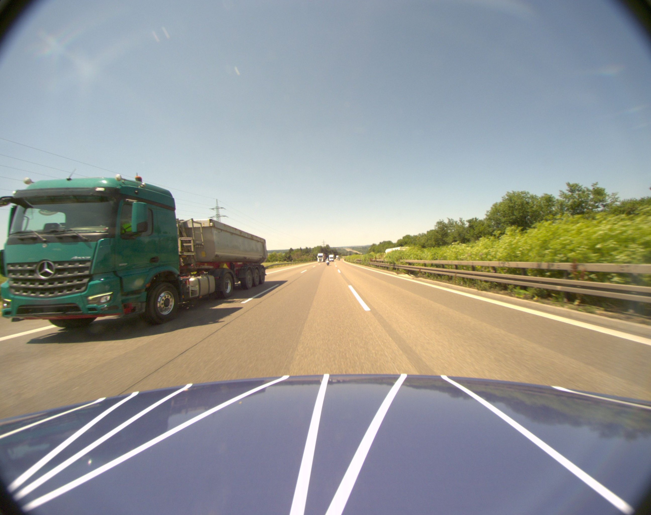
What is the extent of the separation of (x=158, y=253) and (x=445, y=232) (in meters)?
70.4

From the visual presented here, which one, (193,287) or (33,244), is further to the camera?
(193,287)

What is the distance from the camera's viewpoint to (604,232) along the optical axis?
537 cm

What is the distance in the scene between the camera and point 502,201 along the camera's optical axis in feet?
128

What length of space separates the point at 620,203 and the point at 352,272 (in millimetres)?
30446

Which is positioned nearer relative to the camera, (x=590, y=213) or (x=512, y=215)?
(x=590, y=213)

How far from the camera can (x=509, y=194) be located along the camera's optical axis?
38.5m

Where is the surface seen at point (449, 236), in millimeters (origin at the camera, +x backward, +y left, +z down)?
(-66364, -35562, -6790)

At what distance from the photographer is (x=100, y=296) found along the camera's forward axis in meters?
4.60

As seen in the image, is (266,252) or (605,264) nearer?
(605,264)

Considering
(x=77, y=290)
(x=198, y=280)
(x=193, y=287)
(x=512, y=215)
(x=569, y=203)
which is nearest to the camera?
(x=77, y=290)

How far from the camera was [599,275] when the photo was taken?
5.23 m

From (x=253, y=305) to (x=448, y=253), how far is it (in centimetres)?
1090

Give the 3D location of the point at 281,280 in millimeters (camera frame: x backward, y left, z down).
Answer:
(-18121, 3580, 1594)

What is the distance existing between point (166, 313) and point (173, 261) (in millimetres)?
1473

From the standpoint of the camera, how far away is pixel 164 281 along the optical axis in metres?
6.59

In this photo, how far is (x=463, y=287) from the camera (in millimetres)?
10109

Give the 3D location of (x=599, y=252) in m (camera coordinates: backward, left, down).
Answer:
(-5.54, -6.61, -0.19)

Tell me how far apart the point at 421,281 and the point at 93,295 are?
45.0 ft

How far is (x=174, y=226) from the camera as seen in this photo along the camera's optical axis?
21.6ft

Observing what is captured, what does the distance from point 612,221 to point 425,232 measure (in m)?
77.4

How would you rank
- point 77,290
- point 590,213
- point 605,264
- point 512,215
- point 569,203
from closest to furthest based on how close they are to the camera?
point 77,290
point 605,264
point 590,213
point 569,203
point 512,215

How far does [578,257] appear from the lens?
5.60 metres
